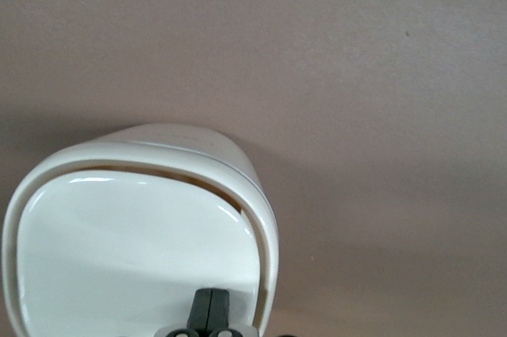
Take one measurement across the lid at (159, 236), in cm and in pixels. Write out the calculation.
True span ≈ 12.5 cm
Opposite edges: (3, 261), (273, 219)
Span in the image = √((273 − 3)² + (261 − 219)²) = 273 px
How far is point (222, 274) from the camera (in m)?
0.15
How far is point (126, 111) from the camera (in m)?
0.27
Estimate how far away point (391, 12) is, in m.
0.25
